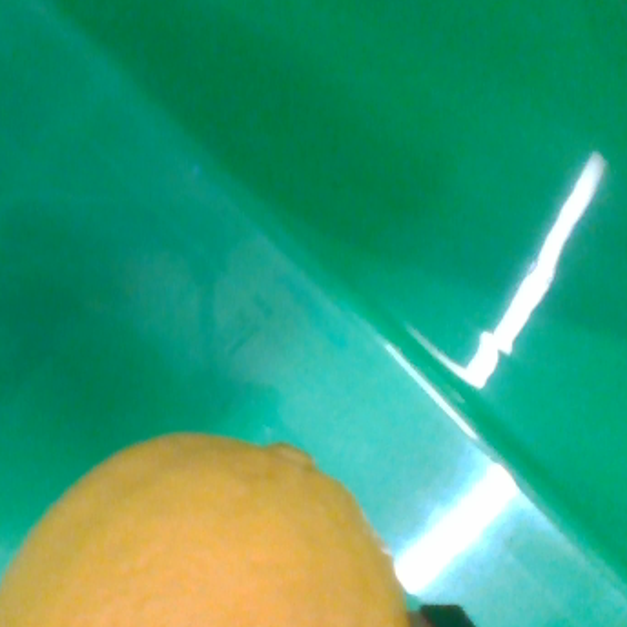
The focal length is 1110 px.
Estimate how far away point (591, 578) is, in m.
0.226
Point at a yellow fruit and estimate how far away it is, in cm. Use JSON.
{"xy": [201, 556], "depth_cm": 12.0}
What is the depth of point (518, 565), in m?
0.223
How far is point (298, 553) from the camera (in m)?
0.123
